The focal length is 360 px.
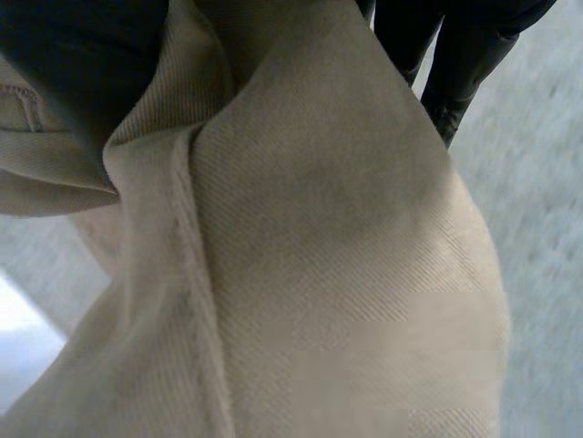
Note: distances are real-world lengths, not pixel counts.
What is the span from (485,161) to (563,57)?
18.3 centimetres

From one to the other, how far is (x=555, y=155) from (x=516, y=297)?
196mm

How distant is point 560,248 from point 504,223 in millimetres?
81

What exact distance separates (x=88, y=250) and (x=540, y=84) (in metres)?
0.629

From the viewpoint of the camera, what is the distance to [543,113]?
1.565 feet

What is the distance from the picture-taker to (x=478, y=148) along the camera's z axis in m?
0.472

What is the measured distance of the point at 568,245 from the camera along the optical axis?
46.3 cm

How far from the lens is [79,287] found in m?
0.454

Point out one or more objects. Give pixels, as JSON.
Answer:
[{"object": "beige twill cloth", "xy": [346, 255]}]

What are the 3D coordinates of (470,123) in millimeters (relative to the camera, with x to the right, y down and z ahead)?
(242, -123, 474)

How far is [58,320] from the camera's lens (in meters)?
0.450

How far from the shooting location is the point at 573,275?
1.509 ft

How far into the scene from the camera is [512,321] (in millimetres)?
455

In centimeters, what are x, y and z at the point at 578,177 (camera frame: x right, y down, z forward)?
(38.5, -5.1, 47.1)

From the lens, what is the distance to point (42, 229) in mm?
459
